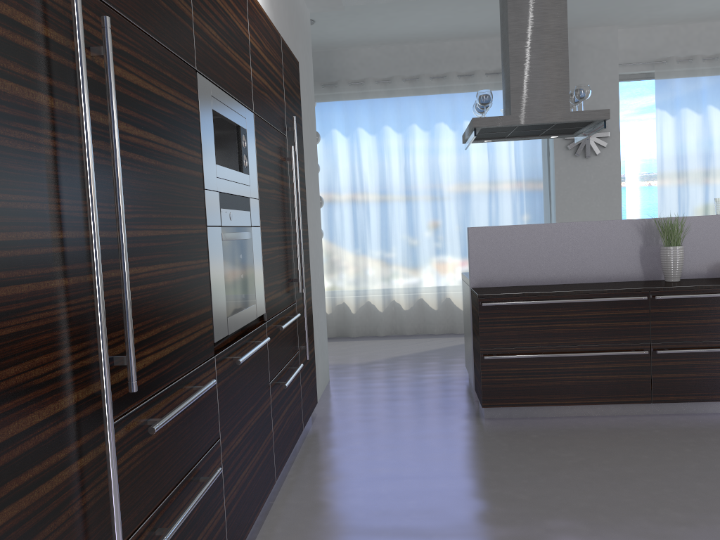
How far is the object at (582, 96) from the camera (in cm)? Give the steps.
Edges: (583, 85), (583, 111)
Real size ≈ 19.6 cm
Size in the image = 111 − 85 = 26 px
Focal length ≈ 620 px
Distance from the camera = focal length × real size ÷ size in the image = 620 × 19.6 ÷ 26 = 467.4 cm
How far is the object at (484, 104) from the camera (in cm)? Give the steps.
Edges: (487, 89), (480, 116)
Real size ≈ 21.5 cm
Size in the image = √((487 − 480)² + (116 − 89)²) = 28 px
Distance from the camera = focal length × real size ÷ size in the image = 620 × 21.5 ÷ 28 = 476.1 cm
